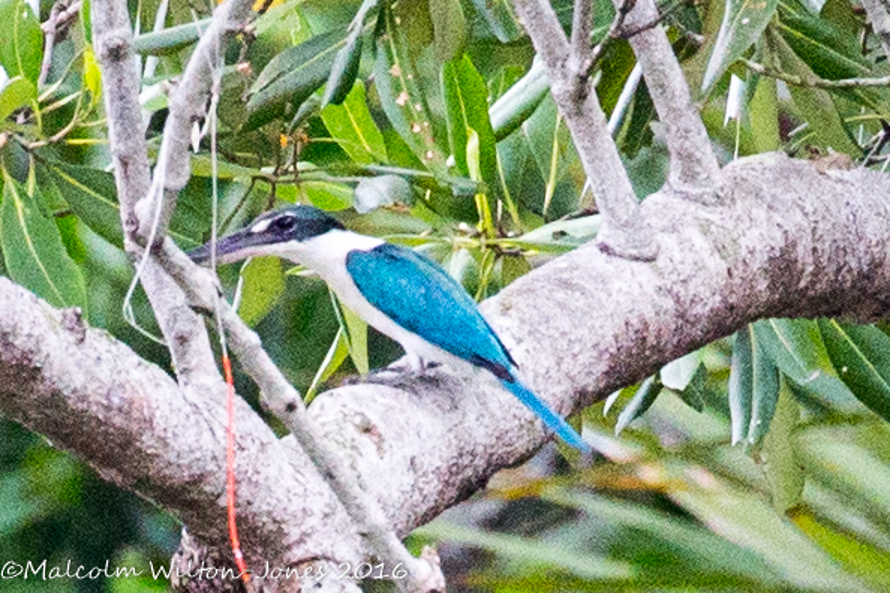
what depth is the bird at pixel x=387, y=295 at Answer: around 1.230m
